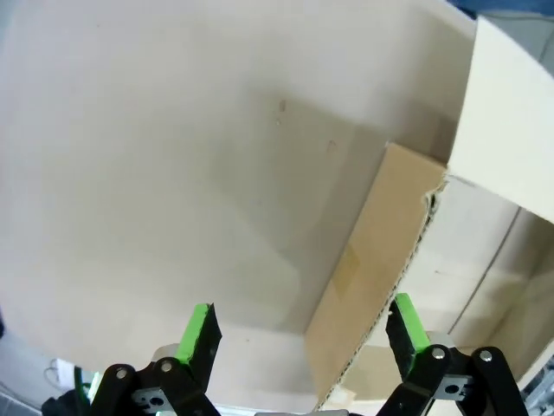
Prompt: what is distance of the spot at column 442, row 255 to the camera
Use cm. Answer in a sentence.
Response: From the viewpoint of this photo, the spot at column 442, row 255 is 29.3 centimeters away.

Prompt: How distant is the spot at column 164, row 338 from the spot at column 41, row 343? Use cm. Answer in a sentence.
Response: The 3D distance between the spot at column 41, row 343 and the spot at column 164, row 338 comes to 17.2 centimeters.

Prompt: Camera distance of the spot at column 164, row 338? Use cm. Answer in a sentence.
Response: The camera sees the spot at column 164, row 338 at a depth of 33.6 centimeters.

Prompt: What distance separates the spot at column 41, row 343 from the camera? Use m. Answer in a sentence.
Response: From where the picture was taken, the spot at column 41, row 343 is about 0.300 meters away.

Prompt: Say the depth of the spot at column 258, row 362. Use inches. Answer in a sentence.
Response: The spot at column 258, row 362 is at a depth of 14.4 inches.

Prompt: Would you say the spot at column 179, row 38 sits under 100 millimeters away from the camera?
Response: No.

